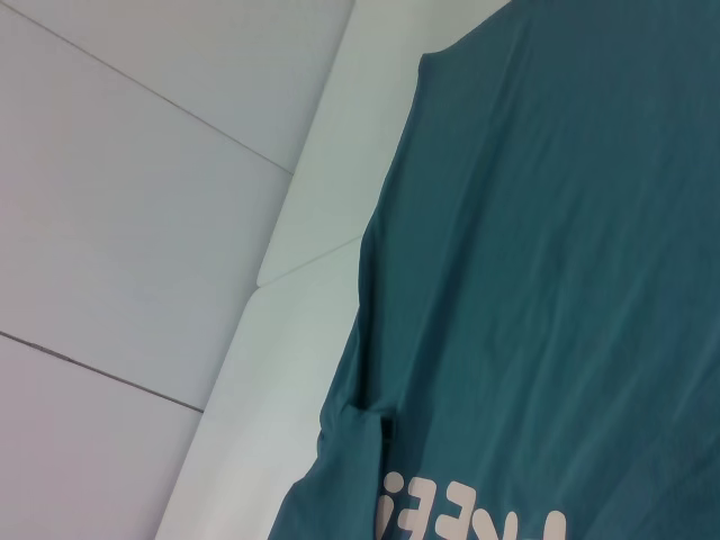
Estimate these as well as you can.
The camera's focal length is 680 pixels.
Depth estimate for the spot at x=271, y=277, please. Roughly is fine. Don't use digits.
Ninety-one centimetres
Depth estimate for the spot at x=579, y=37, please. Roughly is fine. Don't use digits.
Fifty-two centimetres
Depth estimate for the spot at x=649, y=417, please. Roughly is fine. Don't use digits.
Thirty-two centimetres
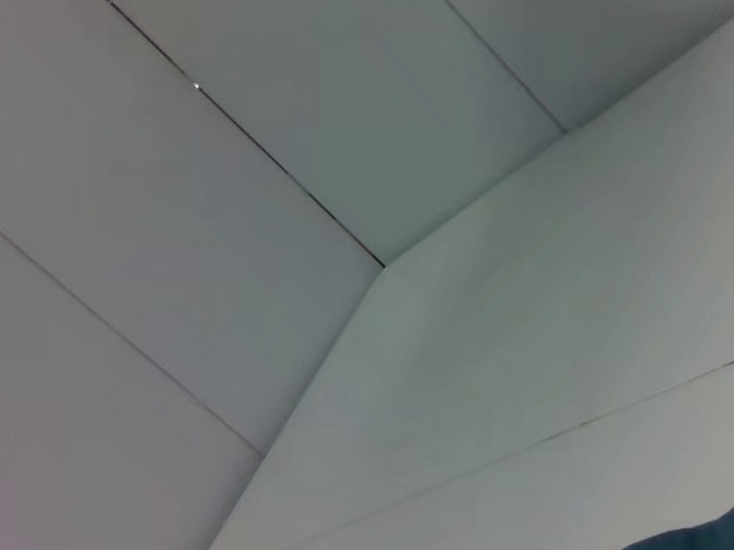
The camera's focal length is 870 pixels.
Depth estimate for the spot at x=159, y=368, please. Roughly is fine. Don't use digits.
One hundred seven centimetres
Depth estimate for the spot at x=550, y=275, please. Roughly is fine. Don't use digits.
Seventy-nine centimetres
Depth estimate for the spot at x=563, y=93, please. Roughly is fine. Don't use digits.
One hundred seven centimetres
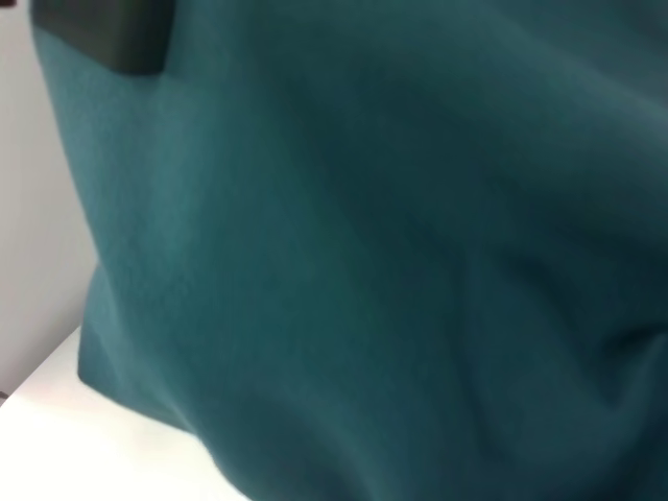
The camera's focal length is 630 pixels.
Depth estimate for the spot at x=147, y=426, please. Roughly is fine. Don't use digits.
Forty-five centimetres
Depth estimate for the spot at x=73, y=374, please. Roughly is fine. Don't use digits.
Fifty-seven centimetres
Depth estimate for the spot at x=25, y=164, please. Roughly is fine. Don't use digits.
Fifty-seven centimetres
